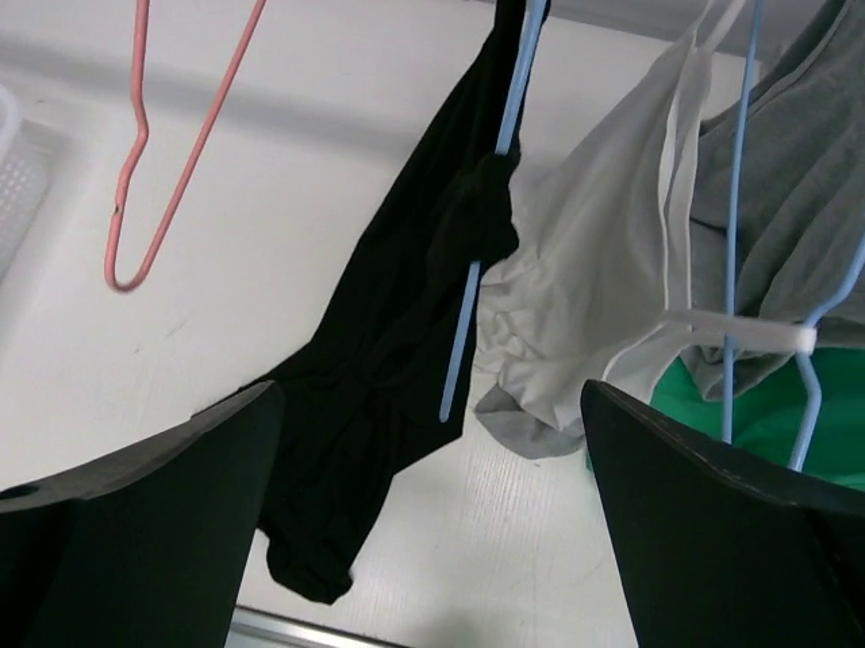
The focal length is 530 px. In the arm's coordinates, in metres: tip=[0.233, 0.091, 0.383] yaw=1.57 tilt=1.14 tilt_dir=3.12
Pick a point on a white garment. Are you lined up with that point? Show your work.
White garment: at (595, 270)
Spot straight below the gripper: (419, 446)
Gap right in the image ≈ 0.160 m
Gap up in the image ≈ 0.154 m
Image right, in the arm's axes = (cos(yaw), sin(yaw)) = (cos(1.57), sin(1.57)) = (0.001, 1.000)
Image up, in the arm's axes = (-sin(yaw), cos(yaw)) = (-1.000, 0.001)
Move = gap right × image right + gap up × image up = 0.160 × (0.001, 1.000) + 0.154 × (-1.000, 0.001) = (-0.154, 0.160) m
Target = tip + move = (0.233, 0.091) + (-0.154, 0.160) = (0.079, 0.251) m
Distance to move = √((-0.154)² + 0.160²) = 0.222 m
Lined up (within 0.02 m)? 0.222 ≥ 0.02, so no
